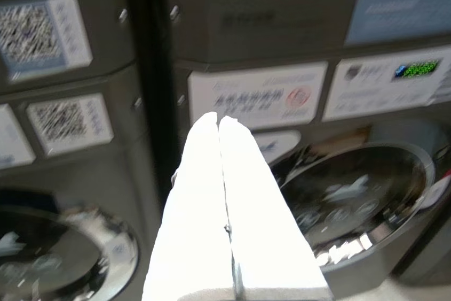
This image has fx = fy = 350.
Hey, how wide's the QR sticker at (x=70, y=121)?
4.0 inches.
